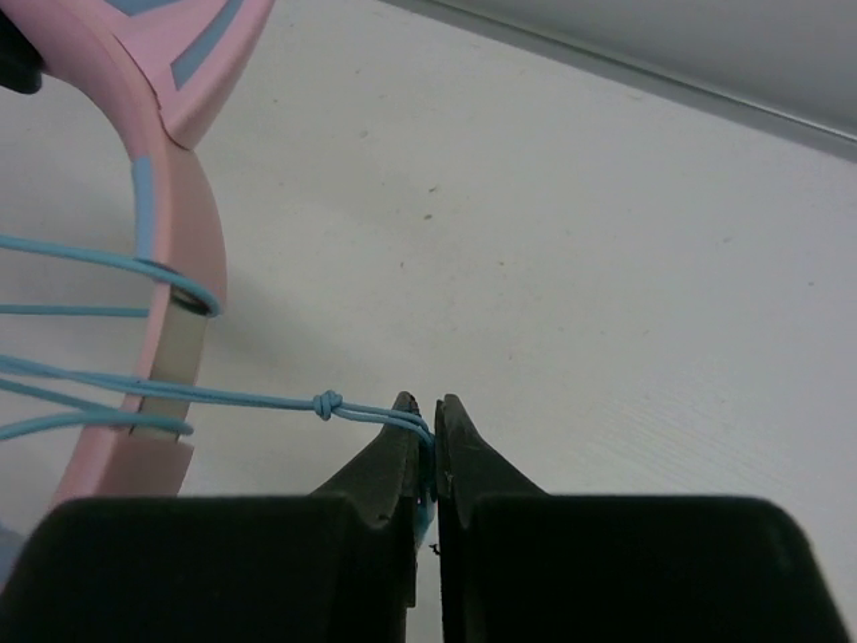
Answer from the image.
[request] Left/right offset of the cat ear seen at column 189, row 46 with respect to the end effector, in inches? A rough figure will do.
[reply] left: 2 inches
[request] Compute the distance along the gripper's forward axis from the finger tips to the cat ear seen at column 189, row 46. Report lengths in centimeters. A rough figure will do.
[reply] 4 centimeters
